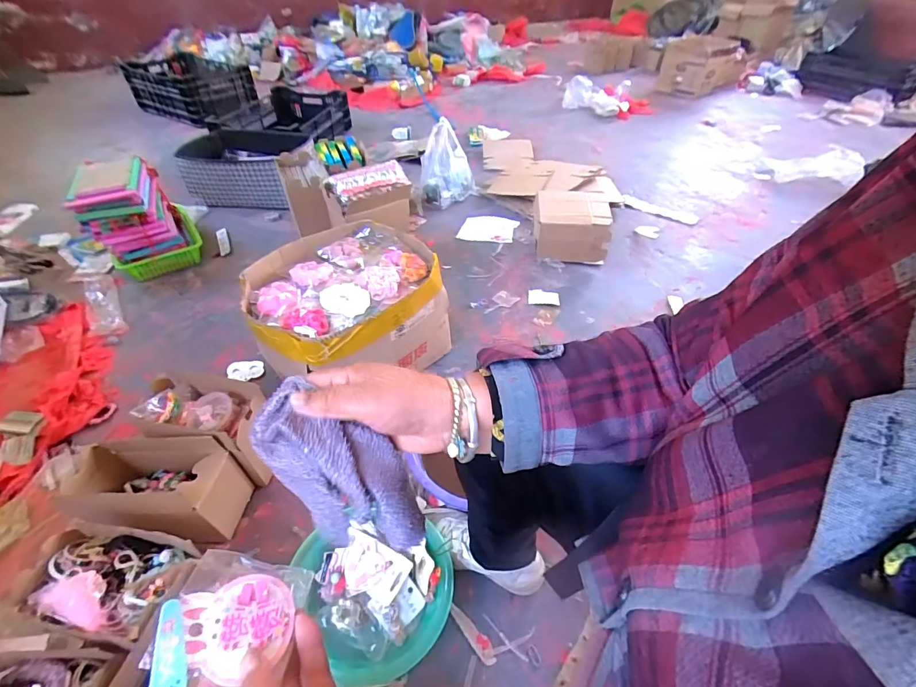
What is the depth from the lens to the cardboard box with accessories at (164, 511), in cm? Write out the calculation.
Edge pixels: (77, 463), (251, 497)
Physical size across the view ≈ 30.0 cm
Size in the image = √((251 − 77)² + (497 − 463)²) = 177 px
Focal length ≈ 420 px
Distance from the camera = focal length × physical size / size in the image = 420 × 30.0 / 177 = 71.2 cm
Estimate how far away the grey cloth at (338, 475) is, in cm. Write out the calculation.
Edge pixels: (278, 387), (406, 551)
Physical size across the view ≈ 15.4 cm
Size in the image = √((406 − 278)² + (551 − 387)²) = 208 px
Distance from the camera = focal length × physical size / size in the image = 420 × 15.4 / 208 = 31.1 cm
